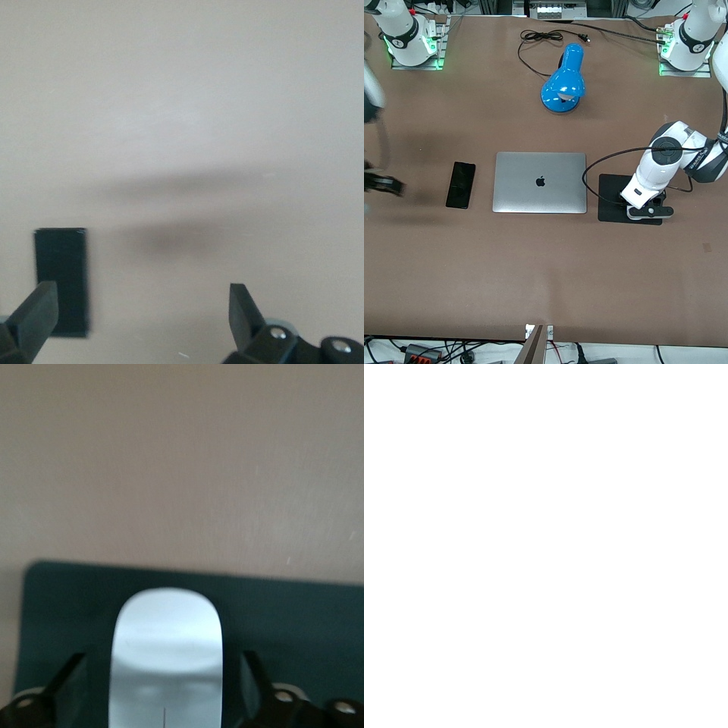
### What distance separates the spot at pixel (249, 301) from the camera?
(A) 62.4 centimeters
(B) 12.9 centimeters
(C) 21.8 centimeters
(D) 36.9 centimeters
(B)

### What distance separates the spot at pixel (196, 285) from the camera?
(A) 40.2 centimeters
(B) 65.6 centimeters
(A)

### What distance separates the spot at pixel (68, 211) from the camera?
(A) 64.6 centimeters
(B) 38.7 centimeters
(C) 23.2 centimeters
(B)

